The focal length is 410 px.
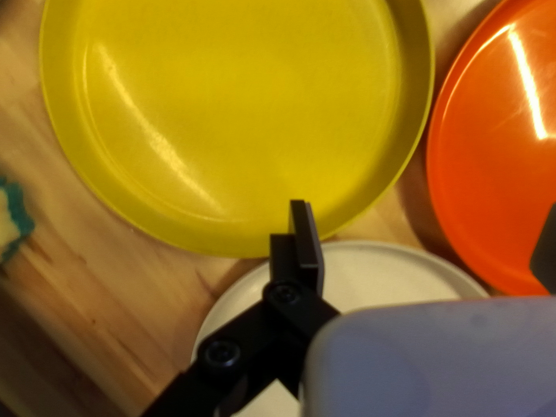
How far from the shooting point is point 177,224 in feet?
0.974

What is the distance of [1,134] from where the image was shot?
0.289m

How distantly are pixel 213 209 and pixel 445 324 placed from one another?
0.243 metres

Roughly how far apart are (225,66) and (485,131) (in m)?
0.186

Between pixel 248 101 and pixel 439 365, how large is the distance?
0.244 metres

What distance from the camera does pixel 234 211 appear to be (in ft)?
0.998

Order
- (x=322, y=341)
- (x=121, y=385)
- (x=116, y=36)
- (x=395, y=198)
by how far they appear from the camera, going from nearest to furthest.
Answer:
1. (x=322, y=341)
2. (x=116, y=36)
3. (x=395, y=198)
4. (x=121, y=385)

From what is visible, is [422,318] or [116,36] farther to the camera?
[116,36]

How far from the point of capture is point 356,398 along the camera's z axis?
0.064 meters

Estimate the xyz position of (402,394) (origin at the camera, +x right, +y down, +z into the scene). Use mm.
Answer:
(19, 29, 64)

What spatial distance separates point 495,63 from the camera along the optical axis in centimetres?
28.4

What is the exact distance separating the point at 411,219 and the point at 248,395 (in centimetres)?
24.3

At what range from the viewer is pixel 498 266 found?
315 millimetres

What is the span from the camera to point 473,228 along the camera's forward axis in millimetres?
312

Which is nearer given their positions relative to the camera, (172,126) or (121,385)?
(172,126)

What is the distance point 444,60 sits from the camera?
0.935 feet

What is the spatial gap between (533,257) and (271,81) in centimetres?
19.2

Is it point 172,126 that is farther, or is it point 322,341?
point 172,126

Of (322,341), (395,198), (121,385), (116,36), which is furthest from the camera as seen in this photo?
(121,385)

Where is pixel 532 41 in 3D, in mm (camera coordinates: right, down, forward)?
(167, -110, 281)

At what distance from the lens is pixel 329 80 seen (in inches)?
11.14

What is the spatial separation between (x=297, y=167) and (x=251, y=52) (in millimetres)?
84

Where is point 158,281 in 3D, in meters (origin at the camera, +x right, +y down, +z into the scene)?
(-0.096, 0.059, 0.321)
